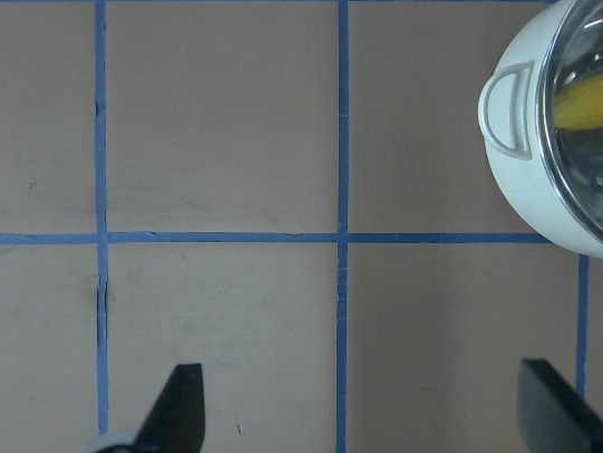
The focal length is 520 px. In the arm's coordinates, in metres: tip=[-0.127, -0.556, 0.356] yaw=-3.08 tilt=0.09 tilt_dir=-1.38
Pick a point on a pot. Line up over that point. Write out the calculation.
Pot: at (535, 198)
Where the gripper would land: (333, 240)
Offset right in the image: about 0.157 m
Offset up in the image: about 0.044 m
Image right, in the arm's axes = (cos(yaw), sin(yaw)) = (cos(-3.08), sin(-3.08)) = (-0.998, -0.062)
Image up, in the arm's axes = (-sin(yaw), cos(yaw)) = (0.062, -0.998)
Move = offset right * image right + offset up * image up = 0.157 * (-0.998, -0.062) + 0.044 * (0.062, -0.998) = (-0.154, -0.054) m
Goal = tip + move = (-0.127, -0.556) + (-0.154, -0.054) = (-0.281, -0.610) m
Length of the move = sqrt((-0.154)^2 + (-0.054)^2) = 0.163 m
Lined up before the move (within 0.02 m)? 0.163 >= 0.02, so no
